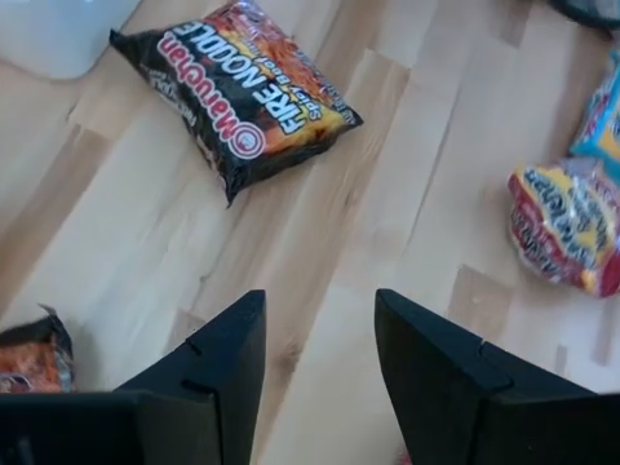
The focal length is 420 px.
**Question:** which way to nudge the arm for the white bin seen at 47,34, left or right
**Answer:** Left for the white bin seen at 47,34.

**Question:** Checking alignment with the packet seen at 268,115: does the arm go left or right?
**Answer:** Looks like left.

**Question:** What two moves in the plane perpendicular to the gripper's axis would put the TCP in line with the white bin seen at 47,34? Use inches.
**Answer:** Move the gripper 5.9in left and 3.3in up.

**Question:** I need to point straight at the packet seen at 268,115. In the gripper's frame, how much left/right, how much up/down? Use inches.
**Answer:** The gripper should go 0.8in left and 1.5in up.

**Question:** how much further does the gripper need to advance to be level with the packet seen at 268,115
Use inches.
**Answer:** Approx. 7.1in.

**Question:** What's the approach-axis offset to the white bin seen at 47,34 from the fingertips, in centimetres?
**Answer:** The white bin seen at 47,34: 17.5cm.

